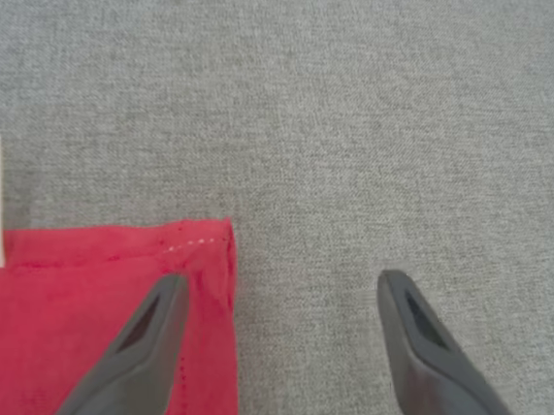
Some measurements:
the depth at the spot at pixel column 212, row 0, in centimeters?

about 17.6 cm

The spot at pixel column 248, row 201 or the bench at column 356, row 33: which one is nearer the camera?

the spot at pixel column 248, row 201

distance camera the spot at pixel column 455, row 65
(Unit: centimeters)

about 18.5 cm

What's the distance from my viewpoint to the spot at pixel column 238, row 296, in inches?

about 5.1 in

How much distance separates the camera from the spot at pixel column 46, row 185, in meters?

about 0.134 m

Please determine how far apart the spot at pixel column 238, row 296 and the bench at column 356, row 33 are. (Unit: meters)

about 0.109 m

